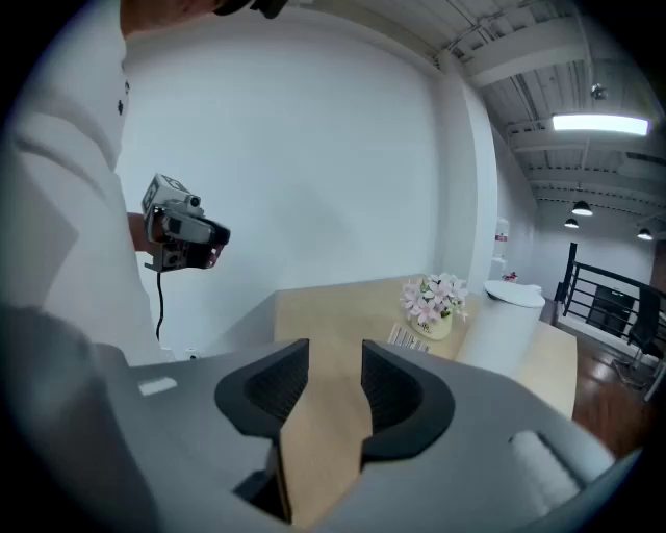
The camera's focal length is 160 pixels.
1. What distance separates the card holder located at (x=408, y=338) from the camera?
24.8 centimeters
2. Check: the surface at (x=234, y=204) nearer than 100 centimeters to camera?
yes
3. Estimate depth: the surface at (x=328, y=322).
52.3 centimeters
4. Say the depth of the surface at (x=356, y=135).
70.8 centimeters
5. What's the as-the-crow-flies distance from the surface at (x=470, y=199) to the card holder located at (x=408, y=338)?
116.2 centimeters
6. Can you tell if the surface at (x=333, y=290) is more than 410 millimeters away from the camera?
yes
